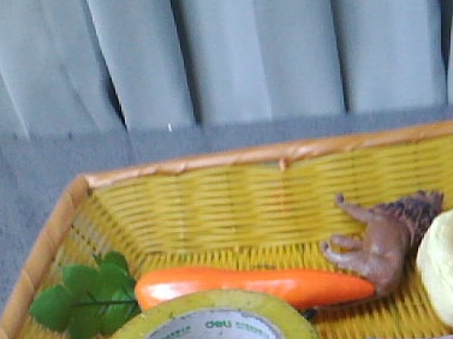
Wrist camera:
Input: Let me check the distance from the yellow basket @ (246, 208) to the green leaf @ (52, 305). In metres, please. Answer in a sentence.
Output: As the crow flies, the yellow basket @ (246, 208) to the green leaf @ (52, 305) is 0.153 meters.
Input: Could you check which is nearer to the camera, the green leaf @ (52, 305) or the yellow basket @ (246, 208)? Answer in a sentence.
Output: Comparing how far the green leaf @ (52, 305) and the yellow basket @ (246, 208) are from the camera, the nearer is the green leaf.
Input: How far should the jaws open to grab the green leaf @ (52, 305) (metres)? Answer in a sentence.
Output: A grasp on the green leaf @ (52, 305) requires a jaw opening of about 0.022 meters.
